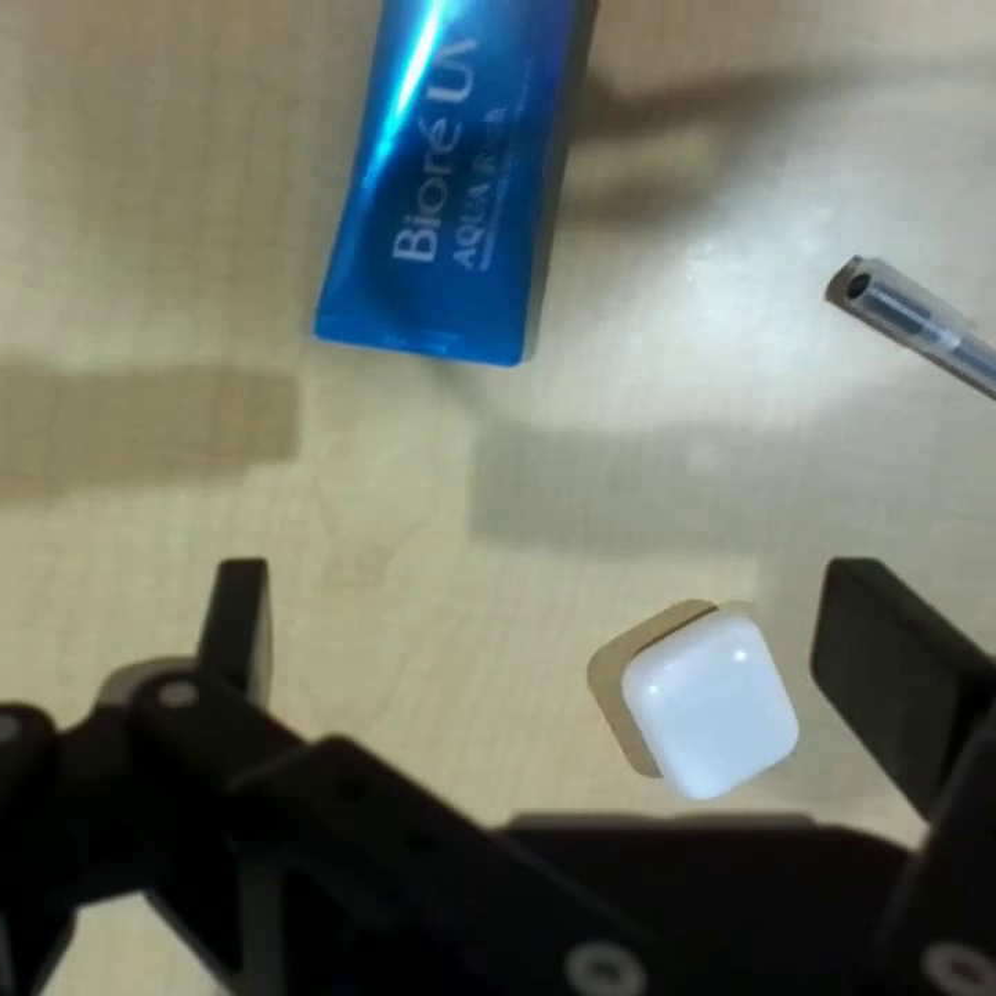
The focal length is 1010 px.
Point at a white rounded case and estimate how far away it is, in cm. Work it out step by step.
Position in the image: (708, 704)
Opposite edges: (672, 631), (750, 777)
Size in pixels = sqrt((750 - 672)^2 + (777 - 631)^2) = 166 px
True size ≈ 5.2 cm
Depth = focal length * true size / size in pixels = 1010 * 5.2 / 166 = 31.6 cm
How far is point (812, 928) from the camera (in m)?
0.084
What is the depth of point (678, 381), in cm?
28.2
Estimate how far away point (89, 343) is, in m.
0.256
